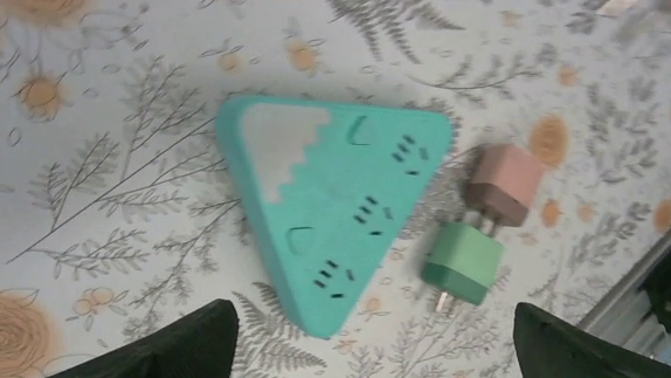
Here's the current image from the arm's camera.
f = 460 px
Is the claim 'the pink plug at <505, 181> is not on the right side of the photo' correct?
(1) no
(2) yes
1

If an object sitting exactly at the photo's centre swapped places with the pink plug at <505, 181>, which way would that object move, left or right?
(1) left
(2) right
2

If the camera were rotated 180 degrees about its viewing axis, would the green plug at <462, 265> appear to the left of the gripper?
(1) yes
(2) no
1

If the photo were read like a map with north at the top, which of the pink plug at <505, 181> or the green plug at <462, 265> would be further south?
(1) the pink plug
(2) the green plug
2

